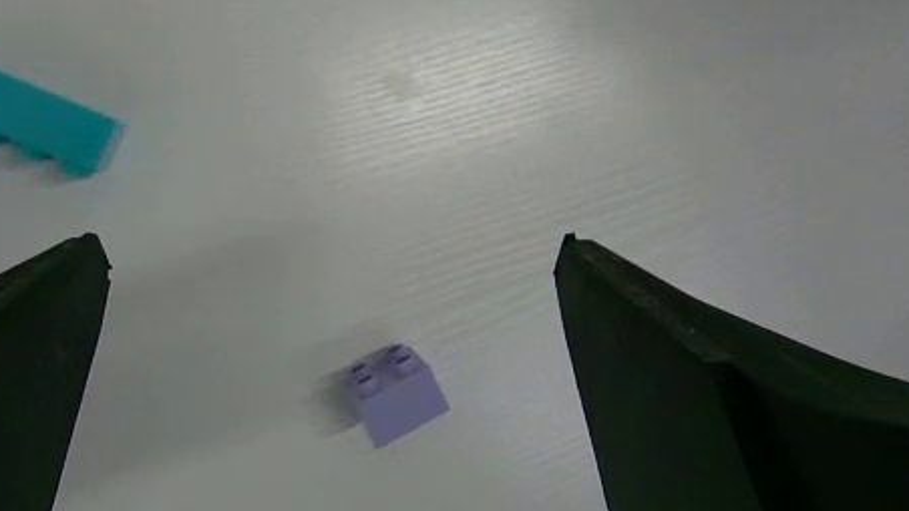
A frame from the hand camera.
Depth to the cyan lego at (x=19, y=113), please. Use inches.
10.6 in
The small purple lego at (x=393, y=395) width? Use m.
0.033 m
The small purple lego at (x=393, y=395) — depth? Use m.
0.293 m
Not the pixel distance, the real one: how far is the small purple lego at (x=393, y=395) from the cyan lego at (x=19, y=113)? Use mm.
167 mm
